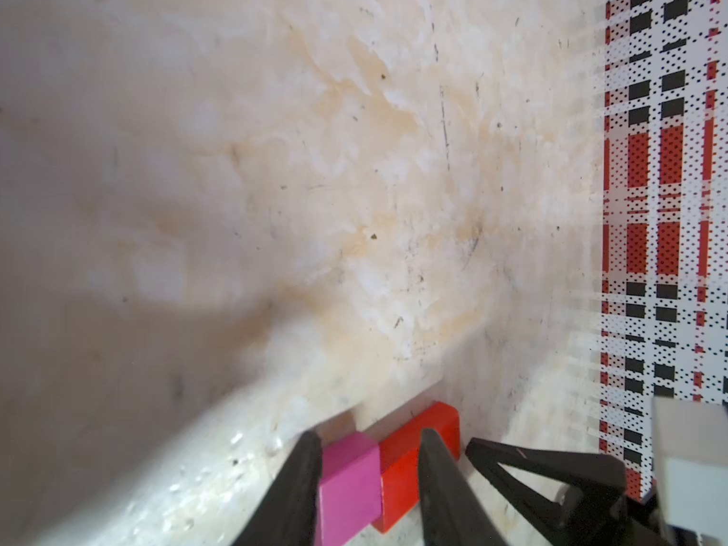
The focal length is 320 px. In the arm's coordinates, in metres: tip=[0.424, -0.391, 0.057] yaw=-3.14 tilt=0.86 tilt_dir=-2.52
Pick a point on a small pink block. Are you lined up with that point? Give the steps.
Small pink block: at (350, 474)
Going straight down, the gripper lands at: (296, 405)
Gap right in the image ≈ 0.016 m
Gap up in the image ≈ -0.026 m
Image right, in the arm's axes = (cos(yaw), sin(yaw)) = (cos(-3.14), sin(-3.14)) = (-1.000, -0.002)
Image up, in the arm's axes = (-sin(yaw), cos(yaw)) = (0.002, -1.000)
Move = gap right × image right + gap up × image up = 0.016 × (-1.000, -0.002) + (-0.026) × (0.002, -1.000) = (-0.016, 0.026) m
Target = tip + move = (0.424, -0.391) + (-0.016, 0.026) = (0.408, -0.365) m
Distance to move = √((-0.016)² + 0.026²) = 0.031 m
Lined up (within 0.02 m)? 0.031 ≥ 0.02, so no
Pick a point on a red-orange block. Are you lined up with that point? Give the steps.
Red-orange block: at (398, 448)
Going straight down, the gripper lands at: (296, 405)
Gap right in the image ≈ 0.050 m
Gap up in the image ≈ -0.031 m
Image right, in the arm's axes = (cos(yaw), sin(yaw)) = (cos(-3.14), sin(-3.14)) = (-1.000, -0.002)
Image up, in the arm's axes = (-sin(yaw), cos(yaw)) = (0.002, -1.000)
Move = gap right × image right + gap up × image up = 0.050 × (-1.000, -0.002) + (-0.031) × (0.002, -1.000) = (-0.050, 0.031) m
Target = tip + move = (0.424, -0.391) + (-0.050, 0.031) = (0.374, -0.360) m
Distance to move = √((-0.050)² + 0.031²) = 0.059 m
Lined up (within 0.02 m)? 0.059 ≥ 0.02, so no
